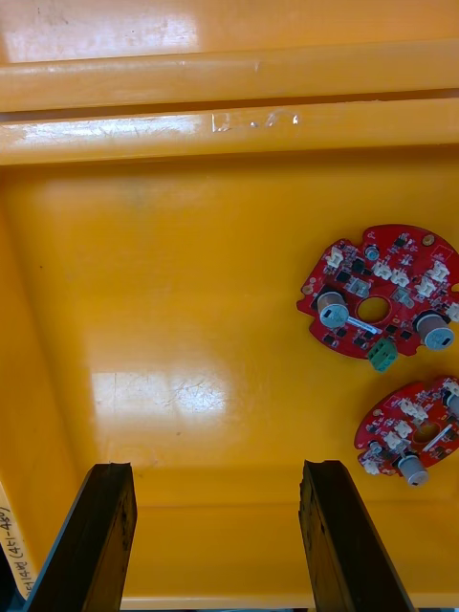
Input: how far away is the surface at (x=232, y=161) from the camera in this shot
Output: Roughly 0.197 m from the viewpoint.
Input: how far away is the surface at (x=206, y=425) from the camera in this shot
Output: Roughly 0.269 m from the viewpoint.
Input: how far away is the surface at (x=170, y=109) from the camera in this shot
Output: Roughly 0.135 m from the viewpoint.
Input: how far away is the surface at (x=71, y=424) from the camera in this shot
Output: Roughly 0.272 m from the viewpoint.
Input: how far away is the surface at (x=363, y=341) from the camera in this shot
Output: Roughly 0.232 m from the viewpoint.
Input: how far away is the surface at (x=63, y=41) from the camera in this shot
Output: Roughly 0.180 m from the viewpoint.
